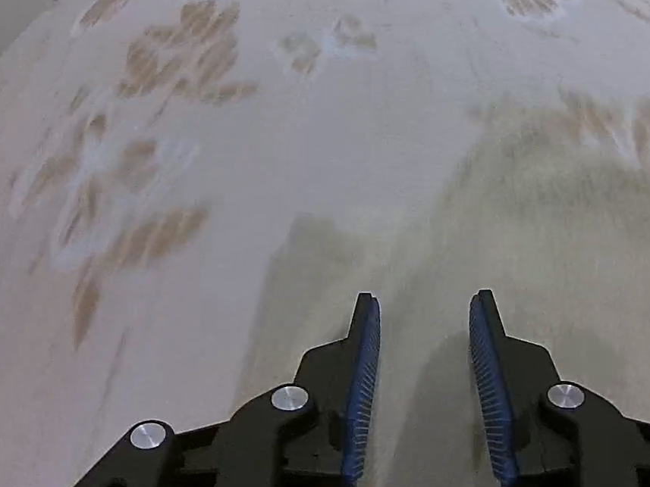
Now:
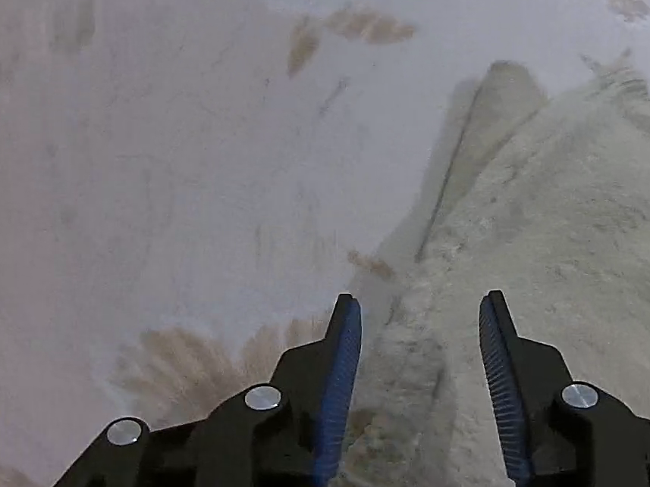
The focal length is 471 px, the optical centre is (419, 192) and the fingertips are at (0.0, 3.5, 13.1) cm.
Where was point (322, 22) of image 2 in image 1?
[103, 258]
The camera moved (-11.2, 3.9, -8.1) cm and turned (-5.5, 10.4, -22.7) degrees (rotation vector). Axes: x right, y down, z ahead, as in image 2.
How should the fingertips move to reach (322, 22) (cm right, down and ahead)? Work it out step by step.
Same point in image 1: (103, 258)
Lens distortion: too large to triangulate
Depth ≈ 22.0 cm
Right of the camera ≈ -4.8 cm
Down from the camera ≈ -8.5 cm
Offset = (right, down, depth) - fingertips = (-4.8, -8.5, 22.0) - (0.0, 3.5, 13.1) = (-4.8, -12.0, 8.9) cm
Between the fingers? no
